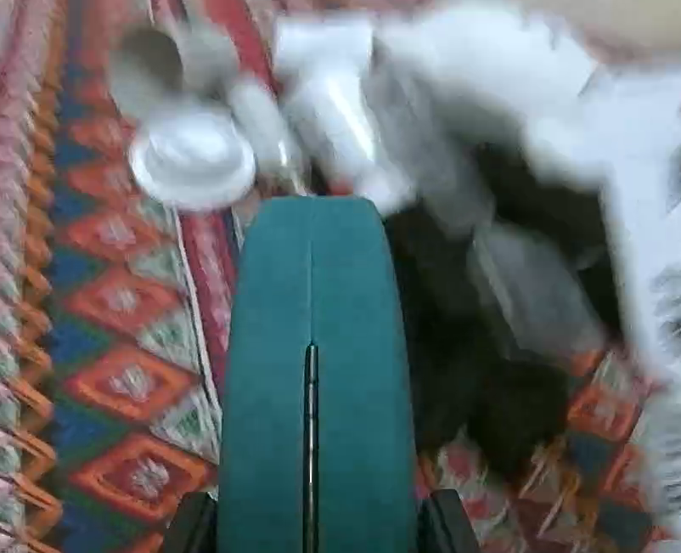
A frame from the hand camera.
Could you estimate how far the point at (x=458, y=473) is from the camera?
Roughly 238mm from the viewpoint.
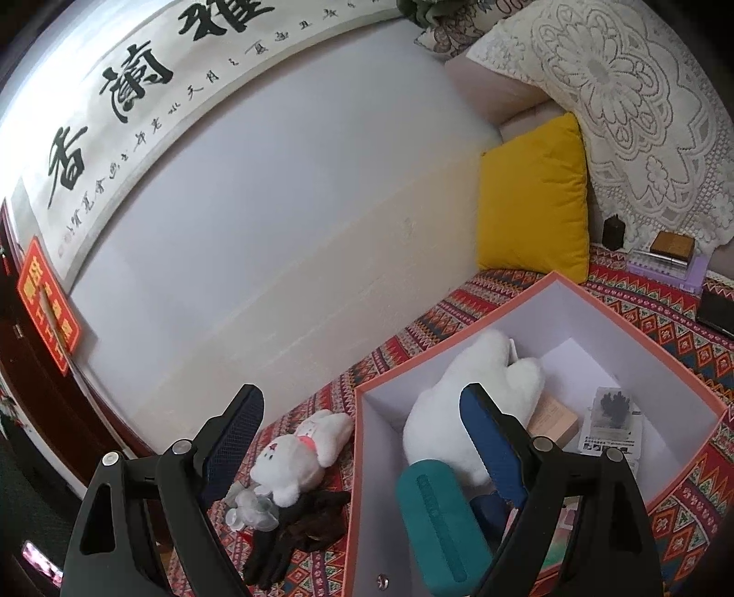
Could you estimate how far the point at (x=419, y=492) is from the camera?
Roughly 252mm from the viewpoint.
